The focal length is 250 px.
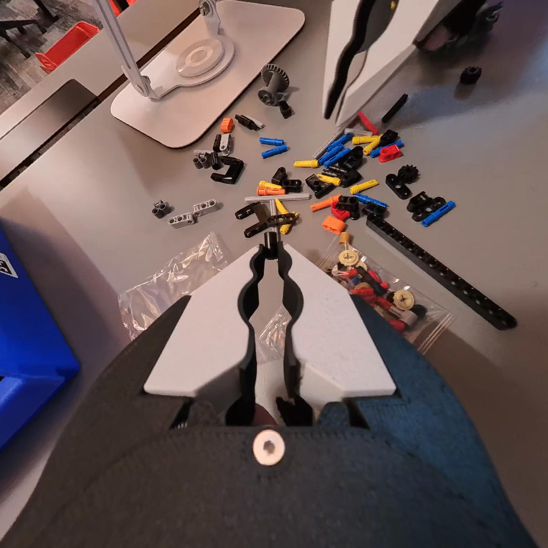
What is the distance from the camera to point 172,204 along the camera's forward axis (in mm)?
240

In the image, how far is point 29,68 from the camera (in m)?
2.310

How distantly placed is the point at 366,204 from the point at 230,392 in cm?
16.8

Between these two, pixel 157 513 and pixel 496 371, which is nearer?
pixel 157 513

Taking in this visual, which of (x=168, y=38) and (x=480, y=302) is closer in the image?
(x=480, y=302)

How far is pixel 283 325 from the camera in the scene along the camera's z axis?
0.173m

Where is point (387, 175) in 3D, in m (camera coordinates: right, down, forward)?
(0.086, -0.074, 0.191)

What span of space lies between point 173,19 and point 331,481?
548 mm

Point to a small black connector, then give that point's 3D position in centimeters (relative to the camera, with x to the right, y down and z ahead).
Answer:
[270, 244], at (-0.2, -1.7, 14.3)

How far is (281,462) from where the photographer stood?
0.048 metres

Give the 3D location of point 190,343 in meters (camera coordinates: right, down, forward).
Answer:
(-0.025, 0.021, 0.075)

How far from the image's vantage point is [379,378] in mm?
66

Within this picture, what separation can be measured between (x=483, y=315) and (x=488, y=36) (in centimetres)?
24.9

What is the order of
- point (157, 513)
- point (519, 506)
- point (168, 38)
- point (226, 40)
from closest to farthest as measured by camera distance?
point (157, 513) → point (519, 506) → point (226, 40) → point (168, 38)

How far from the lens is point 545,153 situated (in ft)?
0.570

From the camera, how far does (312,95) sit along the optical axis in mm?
246

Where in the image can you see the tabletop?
(100,154)

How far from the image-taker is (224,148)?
0.242 meters

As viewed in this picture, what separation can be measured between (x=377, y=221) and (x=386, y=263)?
0.099ft

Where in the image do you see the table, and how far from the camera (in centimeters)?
(490, 379), 13.9 centimeters
